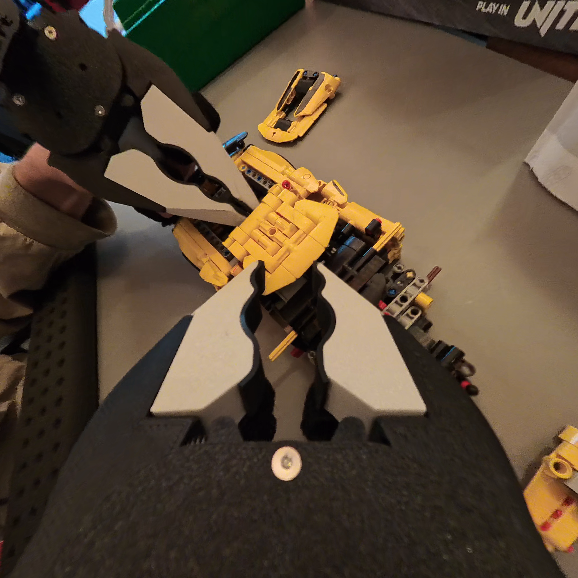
**Question:** The green bin @ [202, 32] is how far from the camera? Roughly is fine.
**Answer:** 37 cm

**Question:** How far off is the car @ [283, 238] from whoever took this picture? Roughly is fine.
**Answer:** 16 cm

**Question:** Can you tell how far the yellow assembly @ [561, 497] is from the camera? Roughly is fine.
**Answer:** 11 cm

**Question:** Point [356, 345] further away than point [181, 290]?
**Answer:** no

